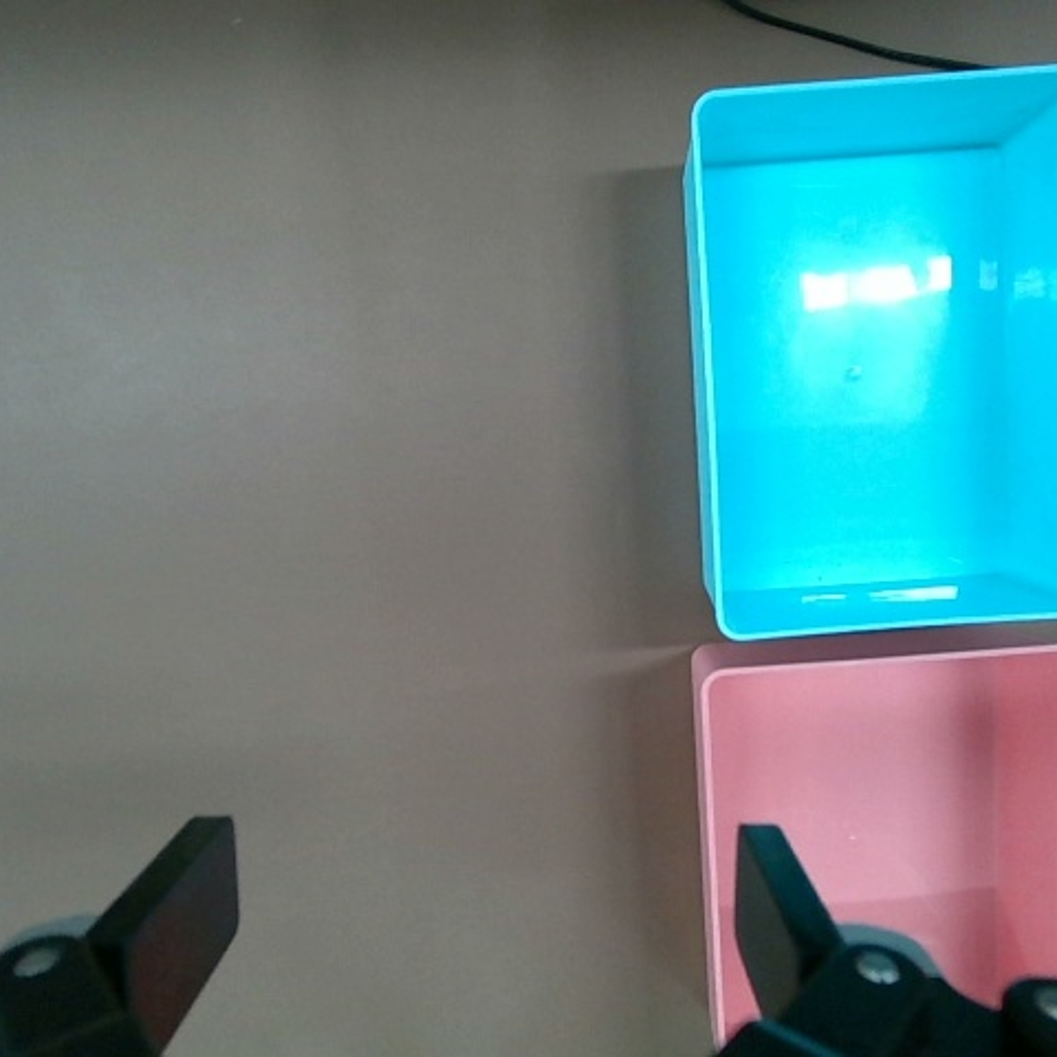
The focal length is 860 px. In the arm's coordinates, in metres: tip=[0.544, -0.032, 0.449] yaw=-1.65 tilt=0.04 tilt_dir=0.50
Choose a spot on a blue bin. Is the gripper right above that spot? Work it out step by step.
Blue bin: pixel (703, 353)
Where the gripper would land: (543, 565)
Error right in the image ≈ 0.100 m
Error up in the image ≈ 0.138 m
Image right, in the arm's axes = (cos(yaw), sin(yaw)) = (cos(-1.65), sin(-1.65)) = (-0.079, -0.997)
Image up, in the arm's axes = (-sin(yaw), cos(yaw)) = (0.997, -0.079)
Move = error right · image right + error up · image up = 0.100 · (-0.079, -0.997) + 0.138 · (0.997, -0.079) = (0.130, -0.111) m
Target = tip + move = (0.544, -0.032) + (0.130, -0.111) = (0.674, -0.143) m
Distance to move = √(0.130² + (-0.111)²) = 0.171 m
Lined up (within 0.02 m)? 0.171 ≥ 0.02, so no
